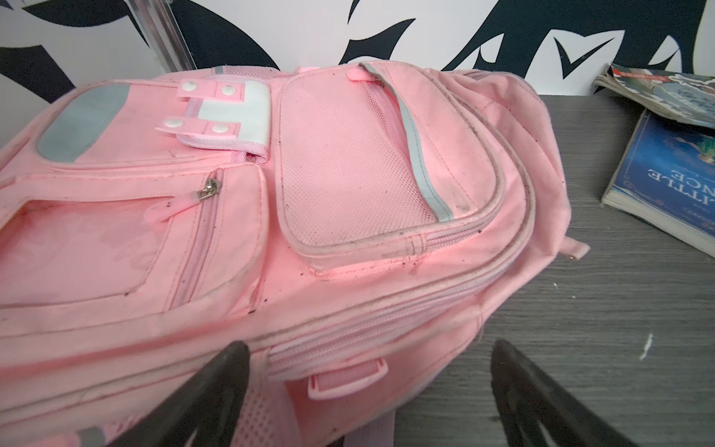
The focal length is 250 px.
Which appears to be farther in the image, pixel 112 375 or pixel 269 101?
pixel 269 101

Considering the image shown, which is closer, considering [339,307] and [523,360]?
[523,360]

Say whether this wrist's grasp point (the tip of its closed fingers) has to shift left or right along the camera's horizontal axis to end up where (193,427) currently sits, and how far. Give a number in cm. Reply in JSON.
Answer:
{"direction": "left", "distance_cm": 4.7}

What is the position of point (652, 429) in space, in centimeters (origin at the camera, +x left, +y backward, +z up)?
(-15.4, -13.4, -10.9)

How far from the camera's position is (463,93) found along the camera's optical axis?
0.237m

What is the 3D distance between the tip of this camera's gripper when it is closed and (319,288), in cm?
3.9

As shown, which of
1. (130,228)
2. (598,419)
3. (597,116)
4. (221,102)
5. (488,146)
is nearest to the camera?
(598,419)

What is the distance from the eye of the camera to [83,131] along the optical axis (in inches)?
6.92

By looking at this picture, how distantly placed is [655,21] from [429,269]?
0.530 m

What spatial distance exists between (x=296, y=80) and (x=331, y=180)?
0.494 ft

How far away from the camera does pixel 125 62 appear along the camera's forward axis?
31.4 centimetres

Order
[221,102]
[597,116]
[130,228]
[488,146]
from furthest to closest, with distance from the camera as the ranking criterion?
1. [597,116]
2. [221,102]
3. [488,146]
4. [130,228]

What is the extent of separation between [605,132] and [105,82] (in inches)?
21.00

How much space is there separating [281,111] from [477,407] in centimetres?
24.5

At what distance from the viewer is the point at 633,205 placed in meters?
0.225

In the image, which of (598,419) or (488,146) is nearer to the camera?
(598,419)

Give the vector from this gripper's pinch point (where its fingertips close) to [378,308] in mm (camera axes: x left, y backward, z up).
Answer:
(-6, -17, 11)

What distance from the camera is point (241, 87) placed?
0.736ft

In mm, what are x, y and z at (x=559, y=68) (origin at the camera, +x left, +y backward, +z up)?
(-311, -400, 217)

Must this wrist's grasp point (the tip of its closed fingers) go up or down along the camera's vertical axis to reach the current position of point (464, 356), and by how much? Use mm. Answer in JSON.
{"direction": "down", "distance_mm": 33}

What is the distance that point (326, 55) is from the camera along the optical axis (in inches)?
15.50

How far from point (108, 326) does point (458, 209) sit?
17.5 centimetres

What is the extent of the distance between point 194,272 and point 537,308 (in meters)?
0.215

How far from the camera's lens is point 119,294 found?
11.5cm

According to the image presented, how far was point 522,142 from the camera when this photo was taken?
7.52 inches

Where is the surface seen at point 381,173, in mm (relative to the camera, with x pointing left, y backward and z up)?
(-10, -170, 25)

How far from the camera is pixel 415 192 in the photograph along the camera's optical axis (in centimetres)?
15.8
